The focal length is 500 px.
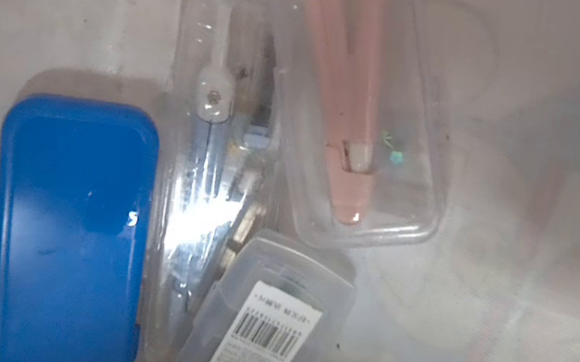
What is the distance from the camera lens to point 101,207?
16.7 centimetres

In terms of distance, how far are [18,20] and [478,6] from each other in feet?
0.48

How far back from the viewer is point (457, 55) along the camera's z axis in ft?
0.51

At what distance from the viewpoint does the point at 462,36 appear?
0.15 meters

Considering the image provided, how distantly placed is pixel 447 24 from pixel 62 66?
4.93 inches

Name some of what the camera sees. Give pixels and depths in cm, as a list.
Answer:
- pink compass (352, 16): 15.9 cm

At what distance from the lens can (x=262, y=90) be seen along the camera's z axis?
16.7 centimetres

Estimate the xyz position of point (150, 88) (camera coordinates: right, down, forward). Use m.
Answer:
(-0.048, -0.030, 0.169)

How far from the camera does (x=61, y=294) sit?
0.17m

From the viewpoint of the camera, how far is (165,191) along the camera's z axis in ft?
0.58

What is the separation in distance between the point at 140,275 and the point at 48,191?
1.65 inches

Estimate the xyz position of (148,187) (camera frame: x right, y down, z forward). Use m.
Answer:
(-0.048, 0.002, 0.168)

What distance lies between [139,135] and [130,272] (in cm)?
4.7

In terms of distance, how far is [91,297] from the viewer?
17.7 centimetres

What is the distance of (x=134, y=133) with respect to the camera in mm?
161
